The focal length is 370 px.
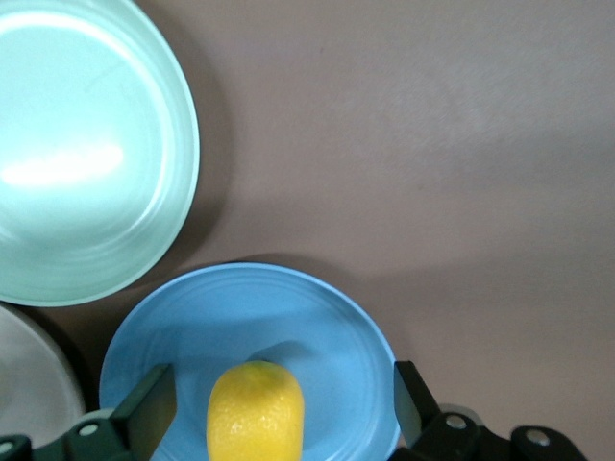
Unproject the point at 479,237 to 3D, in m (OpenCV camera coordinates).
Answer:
(0.110, 0.004, 0.239)

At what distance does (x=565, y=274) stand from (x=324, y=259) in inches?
6.27

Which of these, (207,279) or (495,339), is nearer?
(207,279)

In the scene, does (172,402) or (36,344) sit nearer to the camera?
(172,402)

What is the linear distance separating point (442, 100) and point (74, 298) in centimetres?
25.2

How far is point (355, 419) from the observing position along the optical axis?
0.812ft

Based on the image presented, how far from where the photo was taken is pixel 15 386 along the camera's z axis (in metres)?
0.245

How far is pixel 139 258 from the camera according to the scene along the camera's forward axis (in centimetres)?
22.4

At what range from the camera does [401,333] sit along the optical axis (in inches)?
9.89

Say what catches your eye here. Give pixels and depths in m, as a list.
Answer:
- lemon (256, 410): 0.202 m
- blue plate (328, 327): 0.237 m

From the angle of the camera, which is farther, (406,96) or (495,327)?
(495,327)

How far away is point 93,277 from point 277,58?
0.570 feet

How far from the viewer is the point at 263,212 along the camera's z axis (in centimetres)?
23.8

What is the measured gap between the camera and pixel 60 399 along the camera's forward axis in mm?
243

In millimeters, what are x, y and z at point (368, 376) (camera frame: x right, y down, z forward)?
(38, 94, 241)

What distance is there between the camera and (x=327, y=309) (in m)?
0.232

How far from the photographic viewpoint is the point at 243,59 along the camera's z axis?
0.222 metres

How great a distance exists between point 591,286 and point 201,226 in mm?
260
